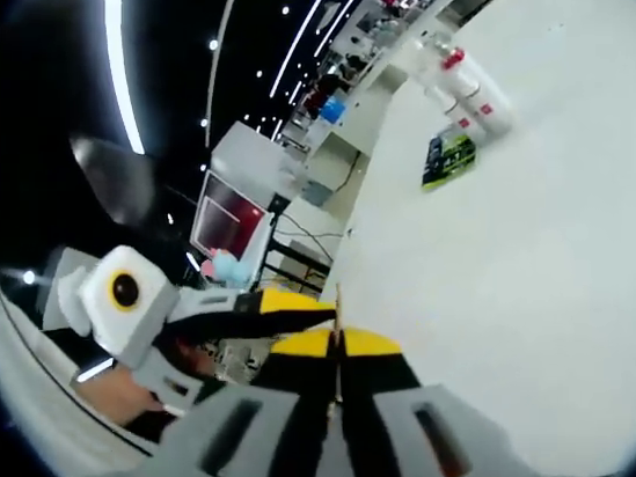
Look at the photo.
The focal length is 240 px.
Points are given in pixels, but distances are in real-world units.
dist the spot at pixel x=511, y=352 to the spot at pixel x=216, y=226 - 815 mm.
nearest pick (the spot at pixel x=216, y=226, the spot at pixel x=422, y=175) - The spot at pixel x=422, y=175.
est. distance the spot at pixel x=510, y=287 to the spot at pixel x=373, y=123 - 2873 mm.
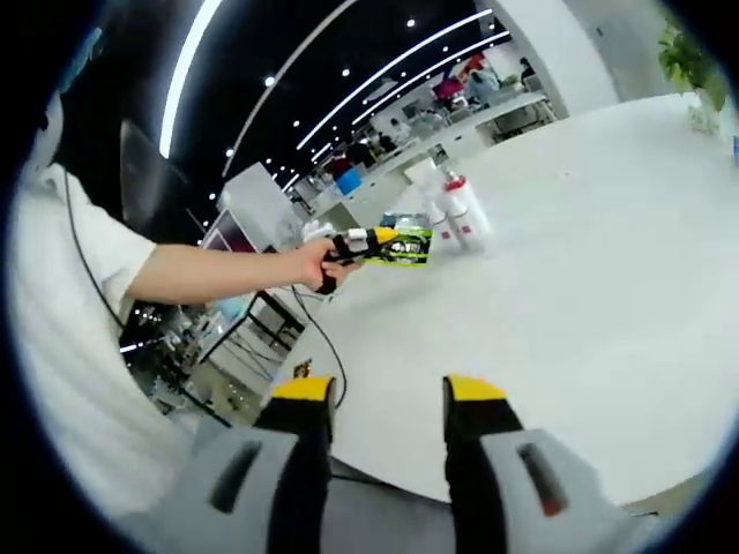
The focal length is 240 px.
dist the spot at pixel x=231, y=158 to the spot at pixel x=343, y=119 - 2920 mm.
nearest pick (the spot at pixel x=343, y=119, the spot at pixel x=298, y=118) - The spot at pixel x=298, y=118.
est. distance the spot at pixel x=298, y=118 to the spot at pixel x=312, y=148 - 1155 mm.
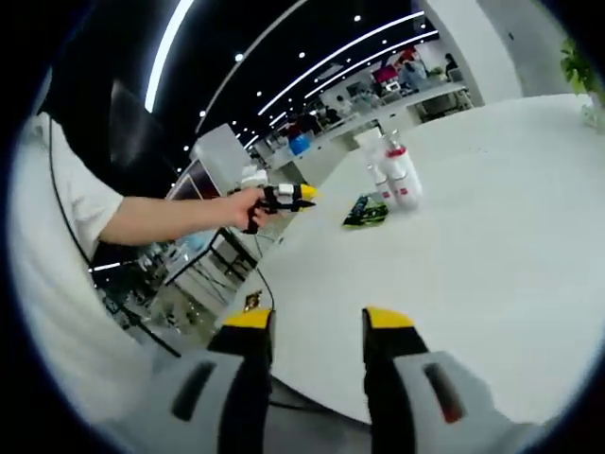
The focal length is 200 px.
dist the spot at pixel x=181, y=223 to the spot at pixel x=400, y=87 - 5200 mm.
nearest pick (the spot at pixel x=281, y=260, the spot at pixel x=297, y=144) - The spot at pixel x=281, y=260.
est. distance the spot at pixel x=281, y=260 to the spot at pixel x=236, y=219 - 228 mm.
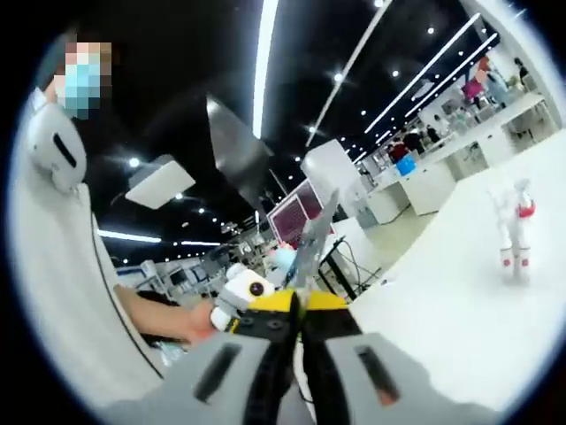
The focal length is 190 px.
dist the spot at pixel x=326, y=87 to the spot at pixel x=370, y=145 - 2792 mm.
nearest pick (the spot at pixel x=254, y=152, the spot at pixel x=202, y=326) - The spot at pixel x=202, y=326.
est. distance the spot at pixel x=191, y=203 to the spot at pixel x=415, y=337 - 4590 mm.
